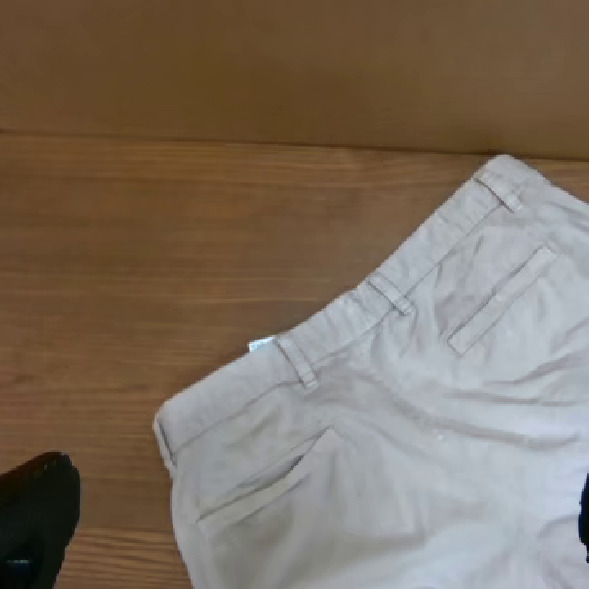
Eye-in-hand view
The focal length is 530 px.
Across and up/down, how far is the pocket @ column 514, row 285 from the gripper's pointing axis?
right: 172 millimetres / down: 140 millimetres

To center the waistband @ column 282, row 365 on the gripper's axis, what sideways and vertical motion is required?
left: 46 millimetres / down: 197 millimetres

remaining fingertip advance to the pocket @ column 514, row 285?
about 385 millimetres

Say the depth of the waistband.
about 483 millimetres

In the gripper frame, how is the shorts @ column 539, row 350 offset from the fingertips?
right: 188 millimetres / down: 186 millimetres / forward: 342 millimetres

